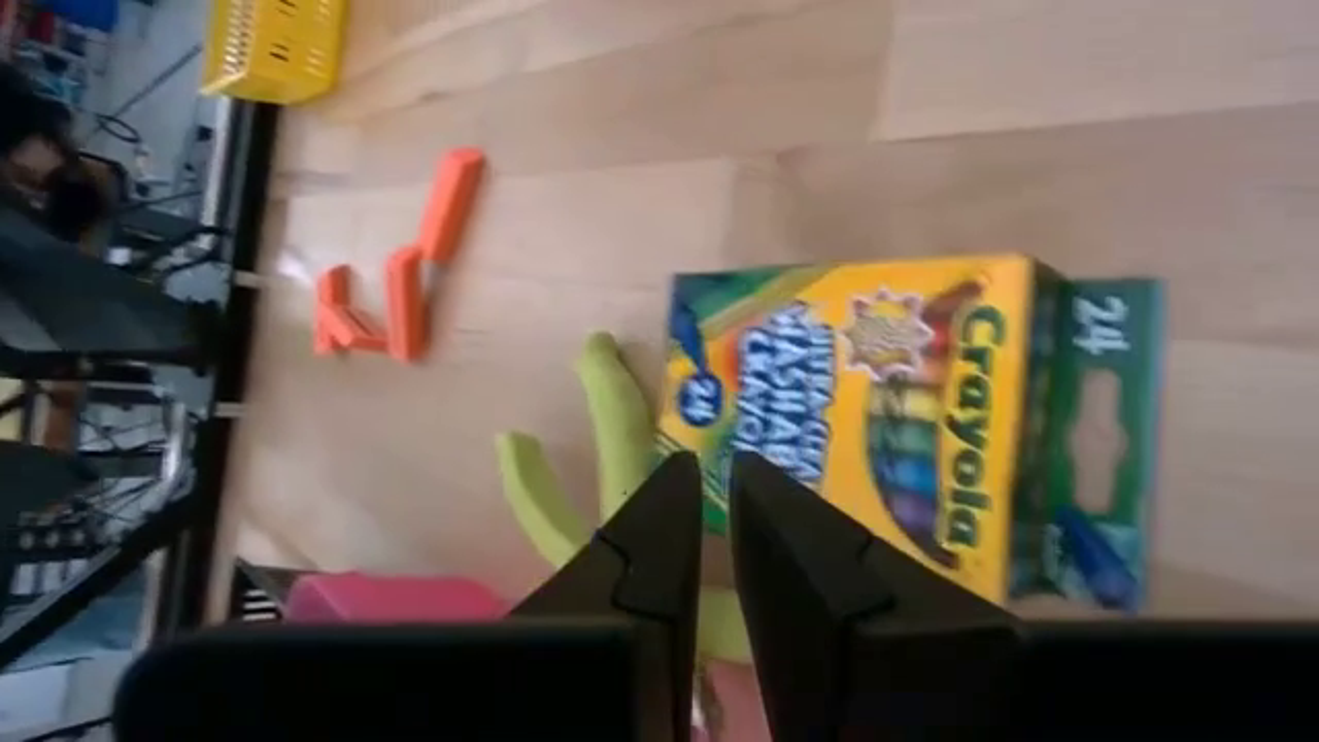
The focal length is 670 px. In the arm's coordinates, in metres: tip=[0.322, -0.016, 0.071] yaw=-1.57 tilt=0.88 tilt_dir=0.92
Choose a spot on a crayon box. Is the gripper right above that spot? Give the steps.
Crayon box: at (876, 421)
Going straight down, the gripper lands at: (887, 473)
Error right in the picture ≈ -0.002 m
Error up in the picture ≈ 0.012 m
Picture right, in the arm's axes = (cos(yaw), sin(yaw)) = (cos(-1.57), sin(-1.57)) = (0.001, -1.000)
Picture up, in the arm's axes = (-sin(yaw), cos(yaw)) = (1.000, 0.001)
Move = error right × picture right + error up × picture up = -0.002 × (0.001, -1.000) + 0.012 × (1.000, 0.001) = (0.012, 0.002) m
Target = tip + move = (0.322, -0.016) + (0.012, 0.002) = (0.334, -0.014) m
Distance to move = √(0.012² + 0.002²) = 0.012 m
Lined up (within 0.02 m)? 0.012 < 0.02, so yes
